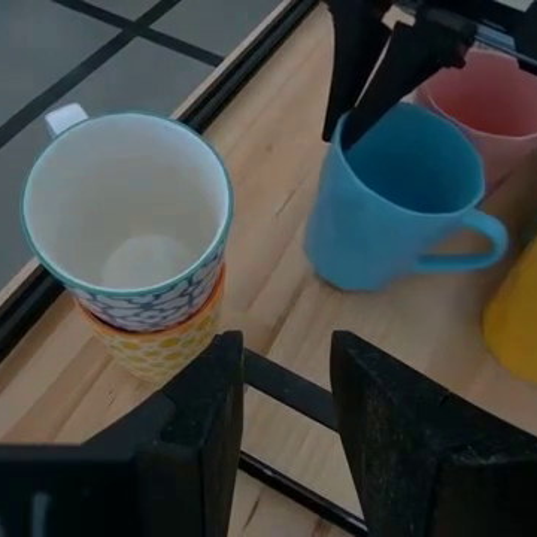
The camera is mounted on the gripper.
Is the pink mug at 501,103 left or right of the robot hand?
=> right
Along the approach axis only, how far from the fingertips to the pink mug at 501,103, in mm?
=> about 248mm
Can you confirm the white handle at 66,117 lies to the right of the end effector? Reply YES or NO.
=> NO
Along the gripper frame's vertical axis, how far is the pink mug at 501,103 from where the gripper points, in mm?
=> up: 52mm
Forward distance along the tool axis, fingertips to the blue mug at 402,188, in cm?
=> about 22cm
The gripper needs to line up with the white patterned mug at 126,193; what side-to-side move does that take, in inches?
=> left: 3in
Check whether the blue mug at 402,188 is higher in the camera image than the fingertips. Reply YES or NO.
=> YES
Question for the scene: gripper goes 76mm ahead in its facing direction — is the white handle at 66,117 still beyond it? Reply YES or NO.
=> YES
